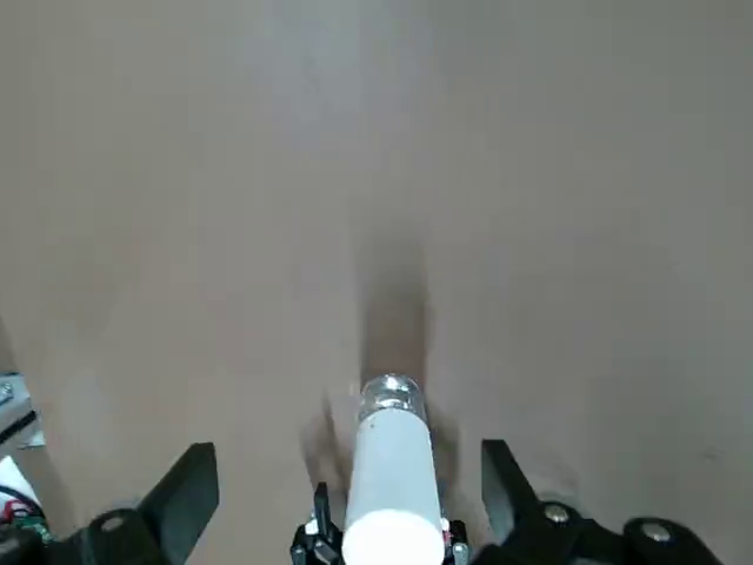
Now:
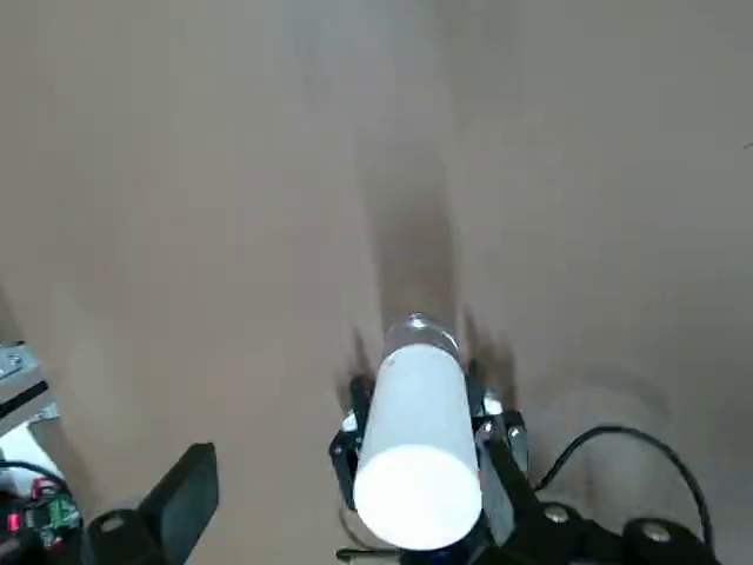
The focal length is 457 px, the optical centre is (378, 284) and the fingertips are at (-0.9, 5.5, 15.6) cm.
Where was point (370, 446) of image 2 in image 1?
[355, 508]
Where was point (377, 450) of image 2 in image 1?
[361, 512]
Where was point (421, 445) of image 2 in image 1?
[401, 511]
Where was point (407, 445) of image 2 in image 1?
[389, 510]
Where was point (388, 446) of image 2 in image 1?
[372, 509]
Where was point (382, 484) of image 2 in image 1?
[368, 547]
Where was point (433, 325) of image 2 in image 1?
[408, 388]
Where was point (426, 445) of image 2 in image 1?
[405, 511]
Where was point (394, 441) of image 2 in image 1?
[377, 505]
